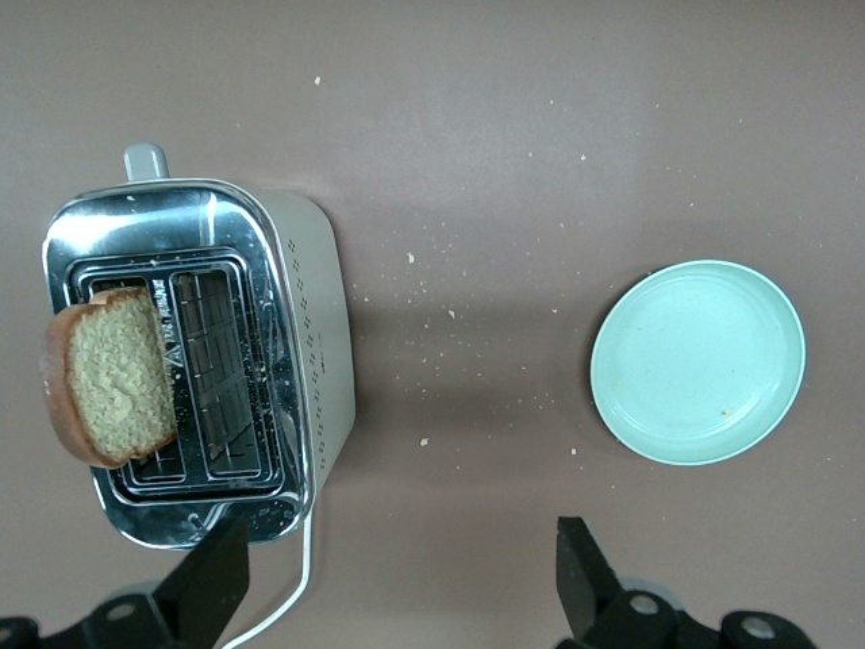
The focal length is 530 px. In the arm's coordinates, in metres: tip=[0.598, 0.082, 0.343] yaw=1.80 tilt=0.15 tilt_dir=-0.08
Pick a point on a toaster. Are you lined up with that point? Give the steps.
Toaster: at (235, 262)
Going straight down, the gripper lands at: (442, 312)
Offset right in the picture ~ -0.118 m
Offset up in the picture ~ 0.068 m
Picture right, in the arm's axes = (cos(yaw), sin(yaw)) = (cos(1.80), sin(1.80)) = (-0.227, 0.974)
Picture up, in the arm's axes = (-sin(yaw), cos(yaw)) = (-0.974, -0.227)
Move = offset right * picture right + offset up * picture up = -0.118 * (-0.227, 0.974) + 0.068 * (-0.974, -0.227) = (-0.039, -0.130) m
New position = tip + move = (0.598, 0.082) + (-0.039, -0.130) = (0.559, -0.048) m
Length of the move = sqrt((-0.039)**2 + (-0.130)**2) = 0.136 m
Lined up (within 0.02 m)? 0.136 >= 0.02, so no
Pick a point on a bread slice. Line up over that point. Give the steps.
Bread slice: at (110, 399)
Going straight down, the gripper lands at: (442, 312)
Offset right in the picture ~ -0.191 m
Offset up in the picture ~ -0.009 m
Picture right, in the arm's axes = (cos(yaw), sin(yaw)) = (cos(1.80), sin(1.80)) = (-0.227, 0.974)
Picture up, in the arm's axes = (-sin(yaw), cos(yaw)) = (-0.974, -0.227)
Move = offset right * picture right + offset up * picture up = -0.191 * (-0.227, 0.974) + (-0.009) * (-0.974, -0.227) = (0.052, -0.184) m
New position = tip + move = (0.598, 0.082) + (0.052, -0.184) = (0.650, -0.102) m
Length of the move = sqrt(0.052**2 + (-0.184)**2) = 0.191 m
Lined up before the move (within 0.02 m)? 0.191 >= 0.02, so no
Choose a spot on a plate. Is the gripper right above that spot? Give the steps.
Plate: at (698, 357)
Going straight down, the gripper lands at: (442, 312)
Offset right in the picture ~ 0.246 m
Offset up in the picture ~ -0.047 m
Picture right, in the arm's axes = (cos(yaw), sin(yaw)) = (cos(1.80), sin(1.80)) = (-0.227, 0.974)
Picture up, in the arm's axes = (-sin(yaw), cos(yaw)) = (-0.974, -0.227)
Move = offset right * picture right + offset up * picture up = 0.246 * (-0.227, 0.974) + (-0.047) * (-0.974, -0.227) = (-0.010, 0.250) m
New position = tip + move = (0.598, 0.082) + (-0.010, 0.250) = (0.588, 0.332) m
Length of the move = sqrt((-0.010)**2 + 0.250**2) = 0.250 m
Lined up (within 0.02 m)? 0.250 >= 0.02, so no
